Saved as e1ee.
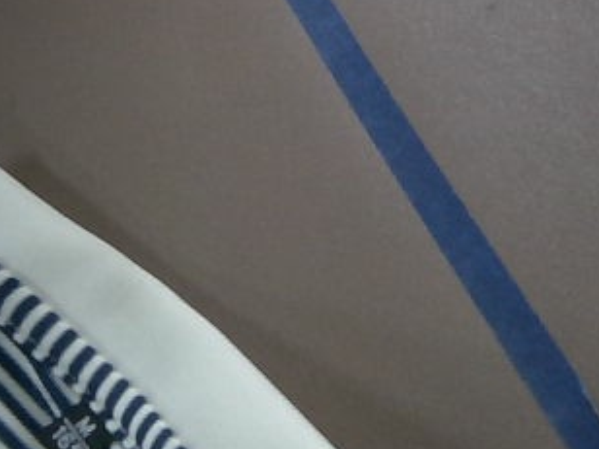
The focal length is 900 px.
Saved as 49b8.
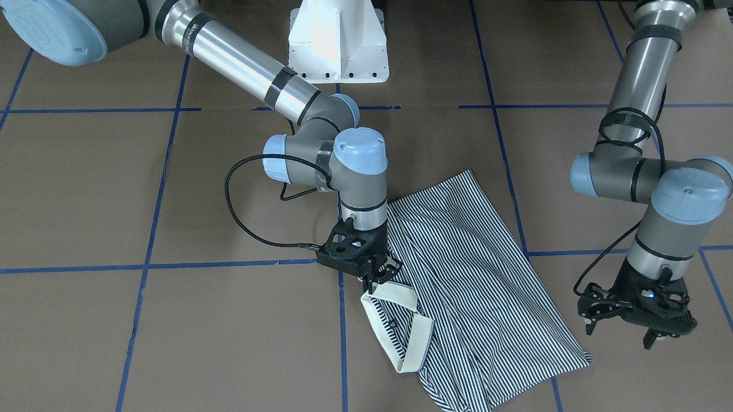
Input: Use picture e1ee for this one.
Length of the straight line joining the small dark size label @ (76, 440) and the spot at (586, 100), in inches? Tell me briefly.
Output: Just about 5.4 in.
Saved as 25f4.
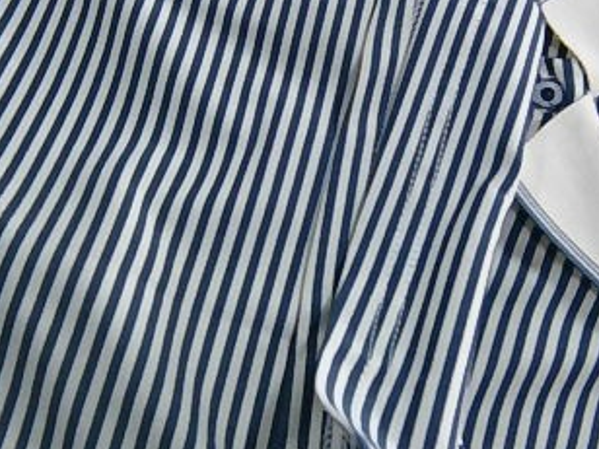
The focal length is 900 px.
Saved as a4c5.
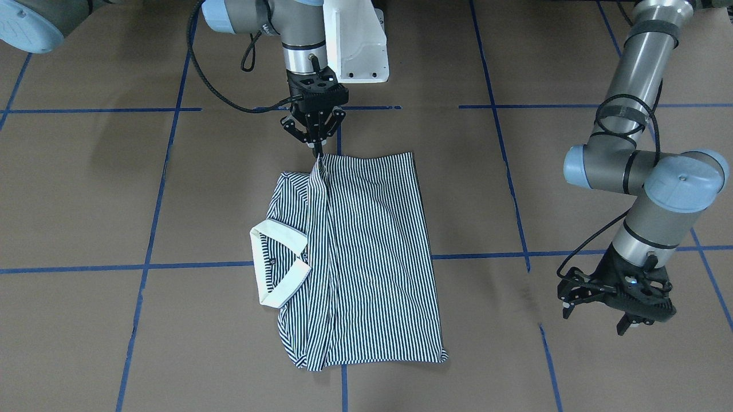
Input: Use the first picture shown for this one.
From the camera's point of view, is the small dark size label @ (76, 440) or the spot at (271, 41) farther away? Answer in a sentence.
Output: The spot at (271, 41) is farther.
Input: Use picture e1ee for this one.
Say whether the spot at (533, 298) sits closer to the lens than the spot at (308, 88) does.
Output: yes
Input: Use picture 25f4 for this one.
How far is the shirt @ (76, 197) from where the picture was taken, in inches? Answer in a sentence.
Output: The depth is 10.6 in.
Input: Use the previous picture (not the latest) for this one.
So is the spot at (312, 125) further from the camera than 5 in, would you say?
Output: yes
